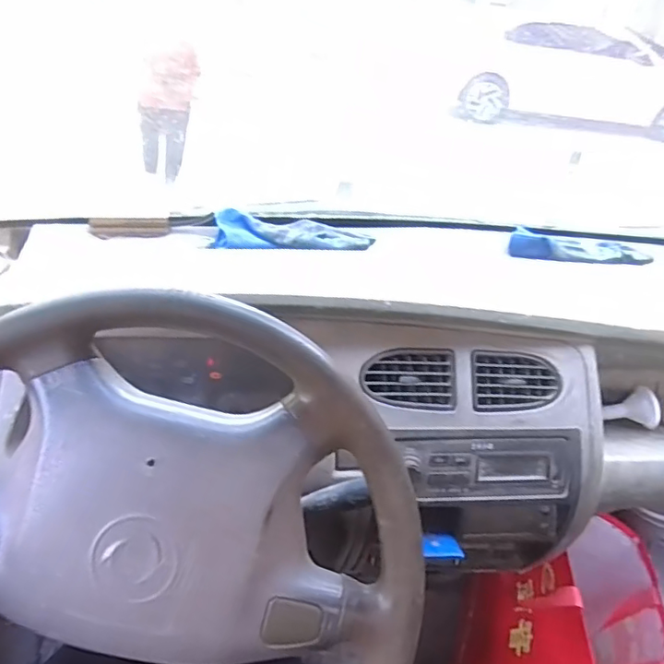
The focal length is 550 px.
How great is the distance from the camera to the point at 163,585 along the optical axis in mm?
334

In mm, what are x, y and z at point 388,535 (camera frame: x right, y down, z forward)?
(37, 131, 355)

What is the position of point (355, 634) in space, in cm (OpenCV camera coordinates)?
(1.5, 19.1, 34.8)

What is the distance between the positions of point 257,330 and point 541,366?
329 millimetres

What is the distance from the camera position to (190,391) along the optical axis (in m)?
0.60

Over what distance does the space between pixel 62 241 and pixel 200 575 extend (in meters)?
0.49

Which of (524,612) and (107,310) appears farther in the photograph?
(524,612)

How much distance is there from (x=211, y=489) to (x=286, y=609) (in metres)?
0.09

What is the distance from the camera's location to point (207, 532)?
34.1cm

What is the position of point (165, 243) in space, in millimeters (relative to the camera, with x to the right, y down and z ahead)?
(-218, -115, 720)

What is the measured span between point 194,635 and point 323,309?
278 millimetres

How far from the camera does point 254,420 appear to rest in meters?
0.37

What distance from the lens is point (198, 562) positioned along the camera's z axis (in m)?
0.34

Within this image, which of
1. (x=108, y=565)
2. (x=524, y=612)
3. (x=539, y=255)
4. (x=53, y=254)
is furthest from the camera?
(x=524, y=612)

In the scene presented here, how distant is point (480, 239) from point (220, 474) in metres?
0.56

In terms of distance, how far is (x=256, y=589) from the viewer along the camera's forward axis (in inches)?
13.52

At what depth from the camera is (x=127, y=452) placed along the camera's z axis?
33.9 cm

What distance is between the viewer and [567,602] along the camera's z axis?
2.441 feet

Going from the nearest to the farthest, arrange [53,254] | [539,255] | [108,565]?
[108,565], [53,254], [539,255]

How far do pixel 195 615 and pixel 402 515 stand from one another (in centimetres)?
14.1

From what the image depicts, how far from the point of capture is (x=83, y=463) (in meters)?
0.34

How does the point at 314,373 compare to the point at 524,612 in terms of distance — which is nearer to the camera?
the point at 314,373

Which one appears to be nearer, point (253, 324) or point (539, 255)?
point (253, 324)
